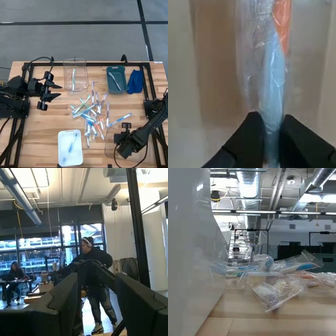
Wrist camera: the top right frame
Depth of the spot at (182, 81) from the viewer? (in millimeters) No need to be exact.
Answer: approx. 124 millimeters
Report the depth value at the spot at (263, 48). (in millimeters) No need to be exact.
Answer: approx. 125 millimeters
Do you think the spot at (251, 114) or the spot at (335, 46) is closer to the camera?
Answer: the spot at (251, 114)
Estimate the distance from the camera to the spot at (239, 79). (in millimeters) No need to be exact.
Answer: approx. 128 millimeters
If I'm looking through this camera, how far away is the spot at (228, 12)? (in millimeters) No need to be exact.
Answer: approx. 120 millimeters
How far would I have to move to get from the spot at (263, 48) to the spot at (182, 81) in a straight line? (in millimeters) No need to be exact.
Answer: approx. 39 millimeters
